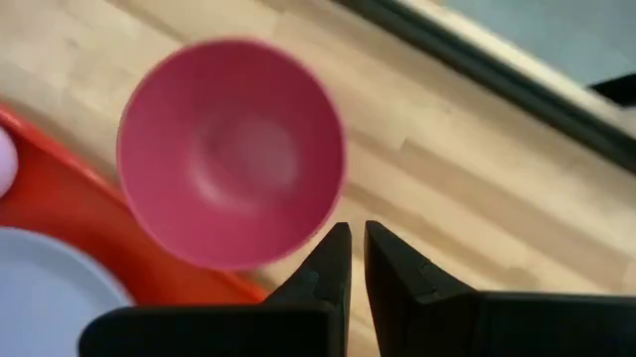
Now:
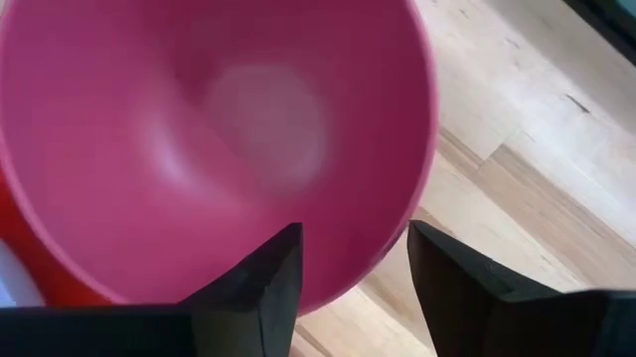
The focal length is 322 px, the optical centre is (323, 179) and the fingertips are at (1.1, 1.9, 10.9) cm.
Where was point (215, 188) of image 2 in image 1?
[241, 197]
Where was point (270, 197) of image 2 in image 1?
[272, 198]
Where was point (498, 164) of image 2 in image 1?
[407, 151]
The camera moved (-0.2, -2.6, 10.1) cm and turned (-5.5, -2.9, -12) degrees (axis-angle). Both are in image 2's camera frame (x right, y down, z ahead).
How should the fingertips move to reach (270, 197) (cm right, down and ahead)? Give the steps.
Match in image 1: (272, 198)
Lens distortion: small
With the camera's turn undone = (272, 198) rotated by (5.5, 2.9, 12) degrees = (289, 158)
Shift in y = 158 - 197 = -39 px
Pixels from centre = 158 - 179 = -21 px
Depth = (focal length * move down - pixels from centre * move ahead) / shift = (322 * (-2.6) - (-21) * 10.1) / (-39) = (-837.2 - (-212.1)) / (-39) = -625.1 / (-39) = 16.0 cm
Right of the camera = (x - centre x) * depth / focal length = (270 - 323) * 16.0 / 322 = -2.6 cm
Down from the camera = (y - centre y) * depth / focal length = (197 - 179) * 16.0 / 322 = 0.9 cm
Offset = (right, down, depth) - fingertips = (-2.6, 0.9, 16.0) - (1.1, 1.9, 10.9) = (-3.7, -1.0, 5.1) cm
Would the fingertips close on that exact spot? no
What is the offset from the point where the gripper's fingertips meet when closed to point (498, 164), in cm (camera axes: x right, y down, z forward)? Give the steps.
Match in image 1: (407, 151)
Lens distortion: small
With the camera's turn undone = (407, 151) rotated by (5.5, 2.9, 12) degrees = (433, 139)
Shift in x = 433 - 498 = -65 px
Pixels from centre = 433 - 323 = 110 px
Depth = (focal length * move right - pixels from centre * move ahead) / shift = (322 * (-0.2) - 110 * 10.1) / (-65) = (-64.4 - 1111) / (-65) = -1175.4 / (-65) = 18.1 cm
Right of the camera = (x - centre x) * depth / focal length = (498 - 323) * 18.1 / 322 = 9.8 cm
Down from the camera = (y - centre y) * depth / focal length = (164 - 179) * 18.1 / 322 = -0.8 cm
Offset = (right, down, depth) - fingertips = (9.8, -0.8, 18.1) - (1.1, 1.9, 10.9) = (8.7, -2.7, 7.2) cm
Would the fingertips close on that exact spot? no
